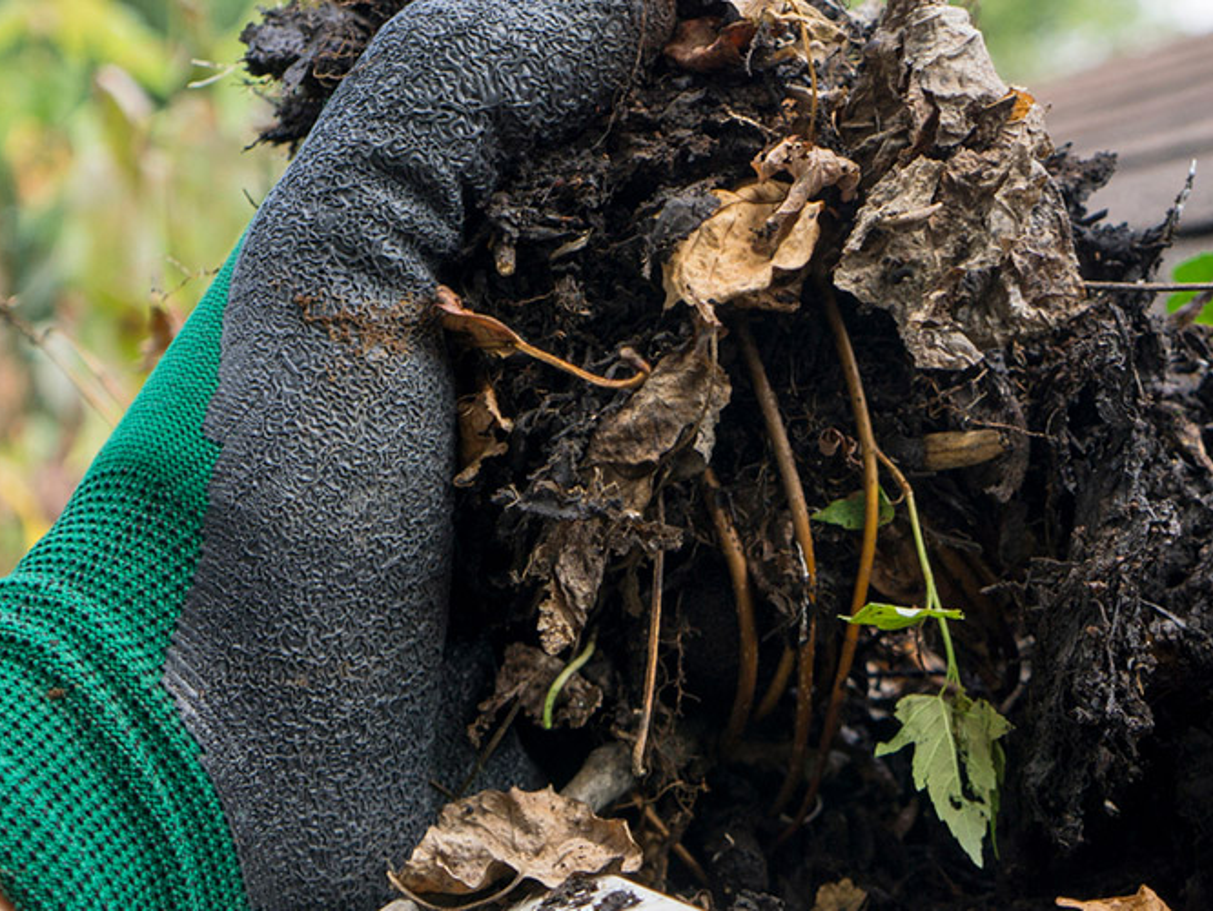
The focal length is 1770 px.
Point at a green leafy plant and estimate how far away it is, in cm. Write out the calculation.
Pixel: (946, 713)
Opposite edges: (884, 509), (980, 862)
Size in pixels = √((980 - 884)² + (862 - 509)²) = 366 px
Actual size ≈ 8.0 cm
Depth = focal length × actual size / size in pixels = 1770 × 8.0 / 366 = 38.7 cm
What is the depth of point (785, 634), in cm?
40.4
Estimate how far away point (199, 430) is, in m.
0.387
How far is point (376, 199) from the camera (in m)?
0.395
